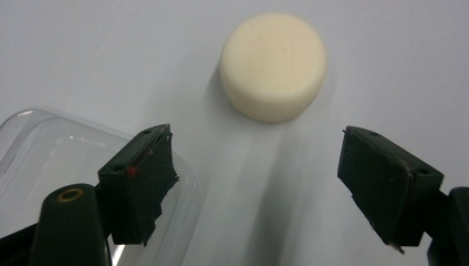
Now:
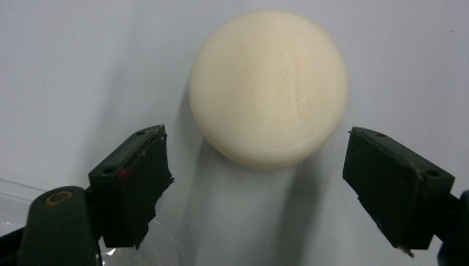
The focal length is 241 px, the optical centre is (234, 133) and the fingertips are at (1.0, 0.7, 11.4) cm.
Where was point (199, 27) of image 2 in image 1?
[229, 29]
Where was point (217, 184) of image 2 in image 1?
[229, 138]
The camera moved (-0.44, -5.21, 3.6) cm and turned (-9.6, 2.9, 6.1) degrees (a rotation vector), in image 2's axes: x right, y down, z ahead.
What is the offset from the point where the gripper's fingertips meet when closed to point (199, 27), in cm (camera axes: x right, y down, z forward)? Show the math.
Match in image 1: (229, 29)
Lens distortion: small
Without the rotation = (229, 29) rotated by (9.6, -2.9, -6.1) degrees = (201, -22)
Disparity in y = -22 - 27 = -49 px
Pixels from centre = -22 - 133 = -155 px
Depth = (focal length × move down - pixels from centre × move ahead) / disparity = (241 × (-5.21) - (-155) × 3.6) / (-49) = (-1255.61 - (-558)) / (-49) = -697.61 / (-49) = 14.2 cm
Right of the camera = (x - centre x) × depth / focal length = (199 - 234) × 14.2 / 241 = -2.1 cm
Down from the camera = (y - centre y) × depth / focal length = (27 - 133) × 14.2 / 241 = -6.2 cm
Offset = (right, down, depth) - fingertips = (-2.1, -6.2, 14.2) - (1.0, 0.7, 11.4) = (-3.1, -6.9, 2.8) cm
Between the fingers? no
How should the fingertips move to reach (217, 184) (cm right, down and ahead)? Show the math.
Match in image 1: (229, 138)
Lens distortion: small
Without the rotation = (229, 138) rotated by (9.6, -2.9, -6.1) degrees = (215, 99)
Disparity in y = 99 - 184 = -85 px
Pixels from centre = 99 - 133 = -34 px
Depth = (focal length × move down - pixels from centre × move ahead) / disparity = (241 × (-5.21) - (-34) × 3.6) / (-85) = (-1255.61 - (-122.4)) / (-85) = -1133.21 / (-85) = 13.3 cm
Right of the camera = (x - centre x) × depth / focal length = (217 - 234) × 13.3 / 241 = -0.9 cm
Down from the camera = (y - centre y) × depth / focal length = (184 - 133) × 13.3 / 241 = 2.8 cm
Offset = (right, down, depth) - fingertips = (-0.9, 2.8, 13.3) - (1.0, 0.7, 11.4) = (-1.9, 2.1, 1.9) cm
Between the fingers? no
